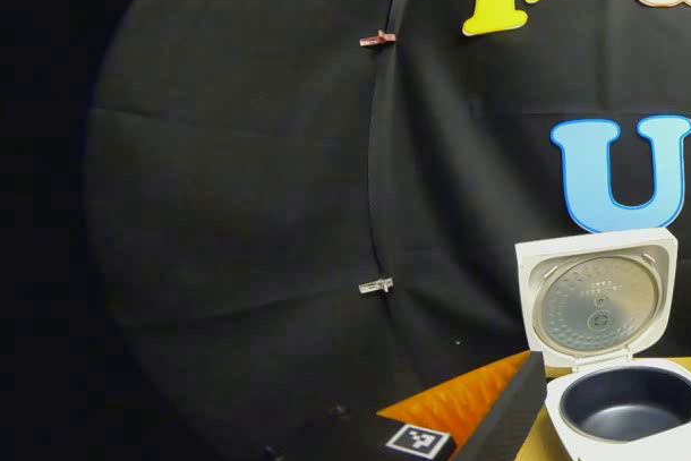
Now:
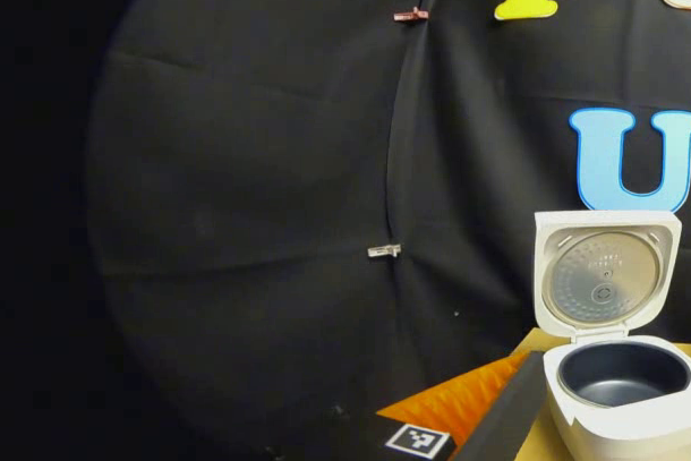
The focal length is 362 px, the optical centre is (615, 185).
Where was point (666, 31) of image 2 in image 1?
[644, 31]
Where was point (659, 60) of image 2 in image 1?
[640, 63]
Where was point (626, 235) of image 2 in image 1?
[618, 258]
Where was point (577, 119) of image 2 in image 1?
[559, 134]
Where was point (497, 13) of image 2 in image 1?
[466, 28]
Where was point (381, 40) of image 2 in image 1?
[349, 68]
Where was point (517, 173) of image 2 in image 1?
[502, 196]
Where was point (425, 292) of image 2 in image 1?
[422, 324]
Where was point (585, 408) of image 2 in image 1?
[591, 442]
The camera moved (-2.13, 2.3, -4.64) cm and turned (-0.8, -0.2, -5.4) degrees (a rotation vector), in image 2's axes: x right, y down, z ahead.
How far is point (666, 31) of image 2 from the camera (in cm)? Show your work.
Match in image 1: (644, 31)
Lens distortion: too large to triangulate
Depth ≈ 85.5 cm
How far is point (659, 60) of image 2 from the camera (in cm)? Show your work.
Match in image 1: (640, 63)
Lens distortion: too large to triangulate
Depth ≈ 86.0 cm
